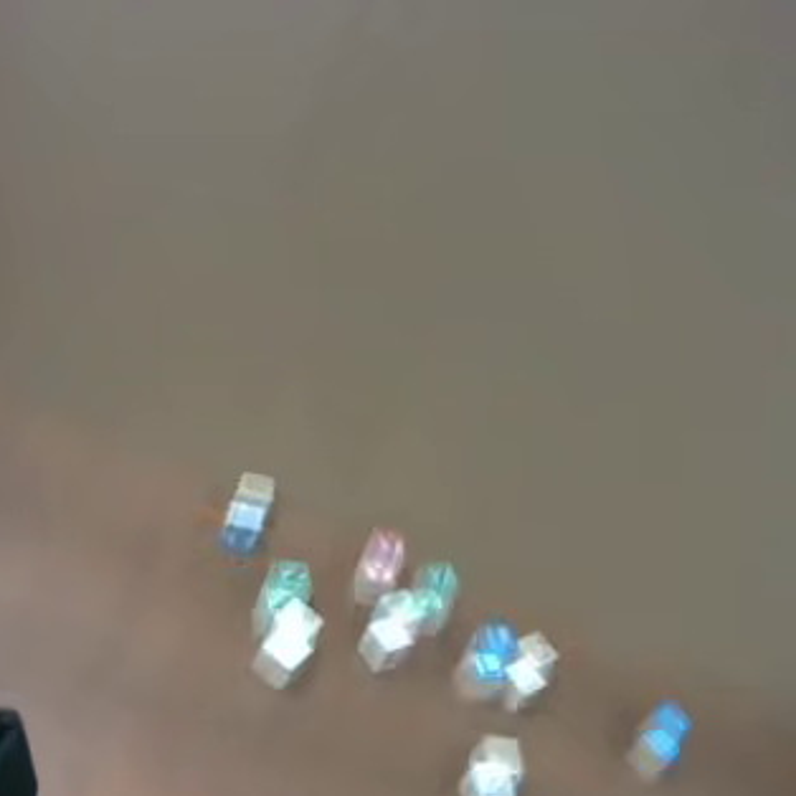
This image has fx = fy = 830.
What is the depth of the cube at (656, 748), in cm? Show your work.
Real size ≈ 6.8 cm
Edge pixels: (644, 778), (676, 706)
Apparent size = √((676 − 644)² + (778 − 706)²) = 79 px
Distance from the camera = focal length × real size / apparent size = 830 × 6.8 / 79 = 71.4 cm
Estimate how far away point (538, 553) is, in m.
0.752
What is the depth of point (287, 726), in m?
0.593
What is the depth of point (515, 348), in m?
0.637
